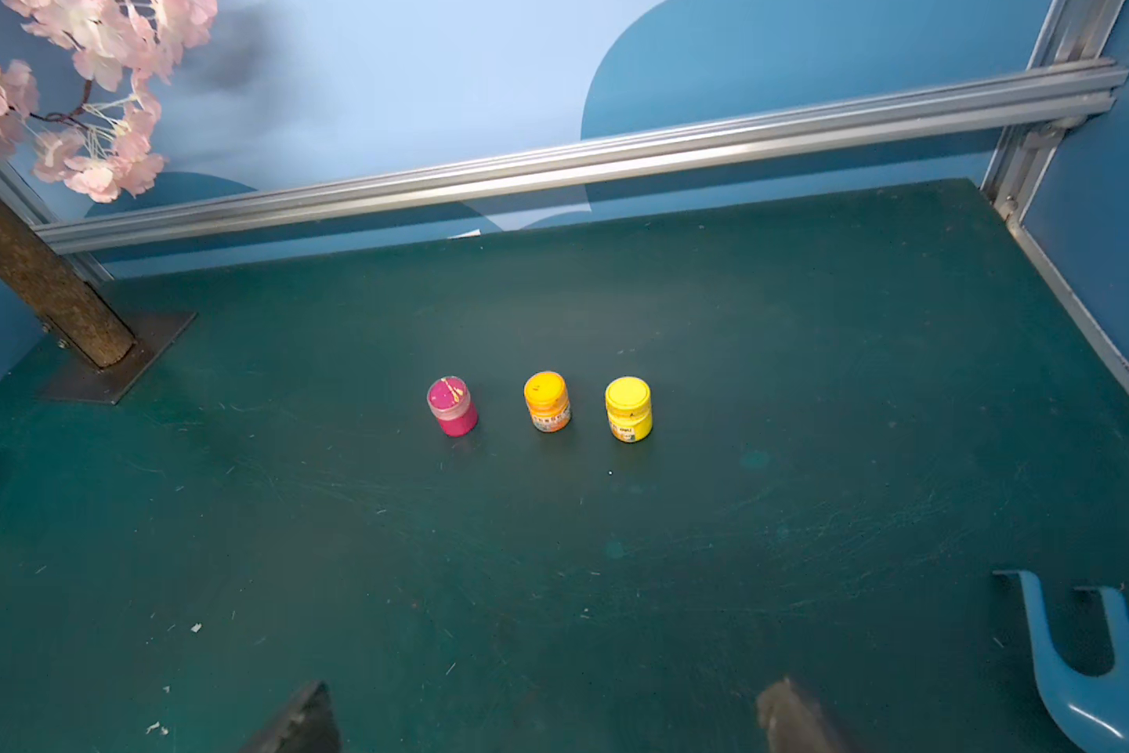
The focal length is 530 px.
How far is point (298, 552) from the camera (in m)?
0.412
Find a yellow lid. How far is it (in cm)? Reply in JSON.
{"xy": [629, 399], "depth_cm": 39.1}
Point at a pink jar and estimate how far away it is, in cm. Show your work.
Location: (452, 405)
Opposite edges: (439, 379), (466, 433)
Span in pixels = √((466 - 439)² + (433 - 379)²) = 60 px
True span ≈ 4.8 cm
Distance = focal length · true span / span in pixels = 530 · 4.8 / 60 = 42.4 cm
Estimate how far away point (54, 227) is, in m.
0.726
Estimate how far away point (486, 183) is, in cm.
58.8
